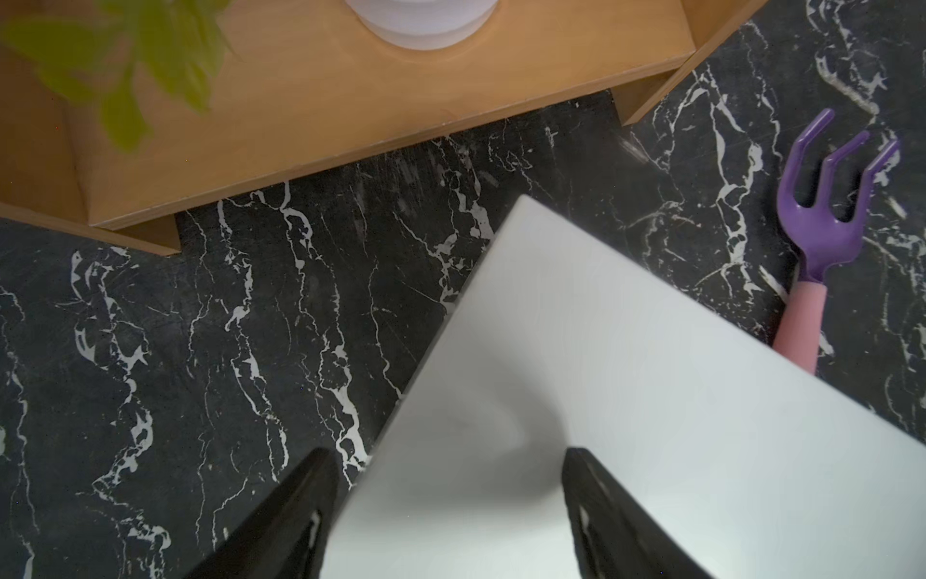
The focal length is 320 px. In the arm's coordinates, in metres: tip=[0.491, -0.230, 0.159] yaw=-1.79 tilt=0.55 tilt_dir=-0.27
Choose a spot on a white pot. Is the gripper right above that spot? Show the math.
White pot: at (422, 25)
Spot straight below the gripper: (453, 457)
Gap right in the picture: about -0.013 m
Gap up in the picture: about 0.172 m
Picture right, in the arm's axes = (cos(yaw), sin(yaw)) = (cos(-1.79), sin(-1.79)) = (-0.217, -0.976)
Picture up, in the arm's axes = (-sin(yaw), cos(yaw)) = (0.976, -0.217)
Move = gap right * picture right + gap up * picture up = -0.013 * (-0.217, -0.976) + 0.172 * (0.976, -0.217) = (0.171, -0.025) m
Target = tip + move = (0.491, -0.230) + (0.171, -0.025) = (0.662, -0.255) m
Length of the move = sqrt(0.171^2 + (-0.025)^2) = 0.173 m
Lined up (within 0.02 m)? 0.173 >= 0.02, so no
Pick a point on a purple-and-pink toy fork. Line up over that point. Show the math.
Purple-and-pink toy fork: at (827, 240)
Spot straight below the gripper: (453, 457)
Gap right in the picture: about 0.284 m
Gap up in the picture: about 0.092 m
Picture right, in the arm's axes = (cos(yaw), sin(yaw)) = (cos(-1.79), sin(-1.79)) = (-0.217, -0.976)
Picture up, in the arm's axes = (-sin(yaw), cos(yaw)) = (0.976, -0.217)
Move = gap right * picture right + gap up * picture up = 0.284 * (-0.217, -0.976) + 0.092 * (0.976, -0.217) = (0.028, -0.297) m
Target = tip + move = (0.491, -0.230) + (0.028, -0.297) = (0.519, -0.527) m
Length of the move = sqrt(0.028^2 + (-0.297)^2) = 0.298 m
Already lined up (within 0.02 m)? 0.298 >= 0.02, so no
